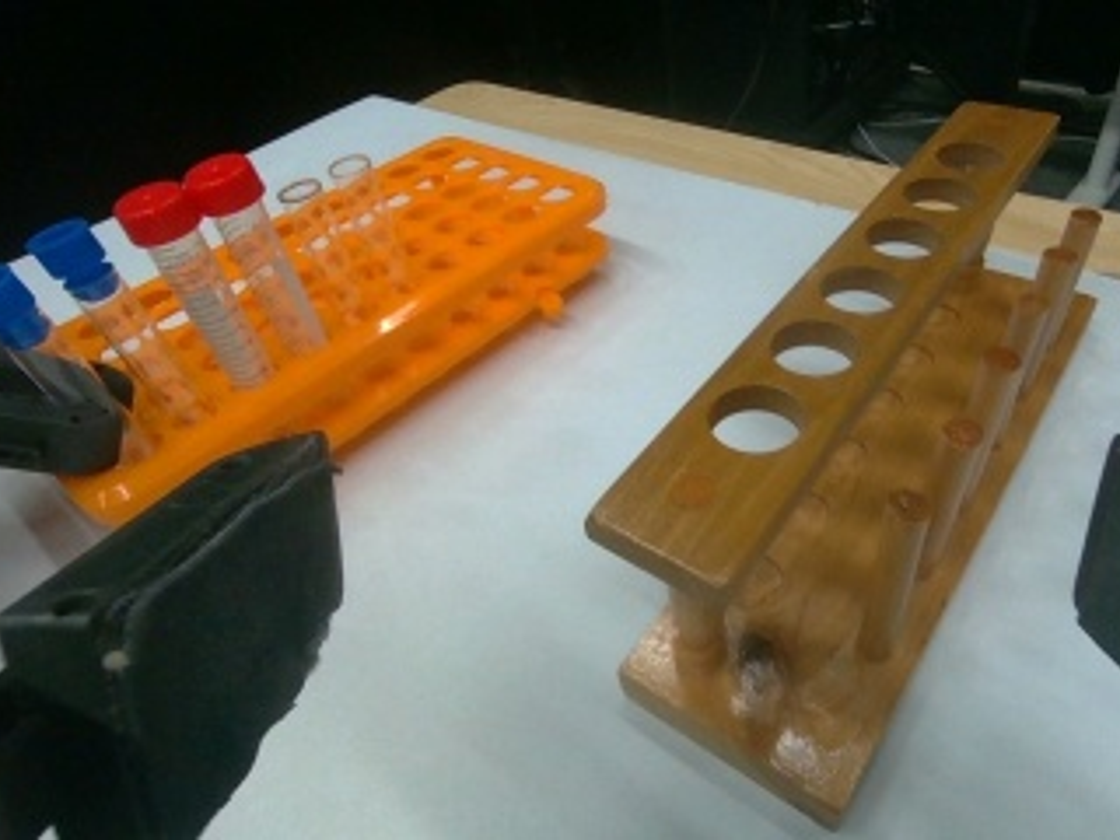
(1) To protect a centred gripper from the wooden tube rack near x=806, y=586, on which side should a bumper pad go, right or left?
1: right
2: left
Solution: 1
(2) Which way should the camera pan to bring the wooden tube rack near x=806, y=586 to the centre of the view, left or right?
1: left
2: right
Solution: 2
